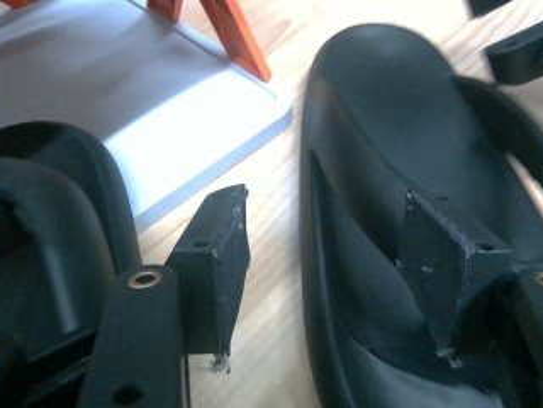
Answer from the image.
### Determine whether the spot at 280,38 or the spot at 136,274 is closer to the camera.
spot at 136,274

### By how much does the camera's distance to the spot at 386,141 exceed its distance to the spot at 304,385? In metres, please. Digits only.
0.066

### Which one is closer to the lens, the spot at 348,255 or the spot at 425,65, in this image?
spot at 348,255

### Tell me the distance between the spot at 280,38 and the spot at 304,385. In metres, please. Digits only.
0.247

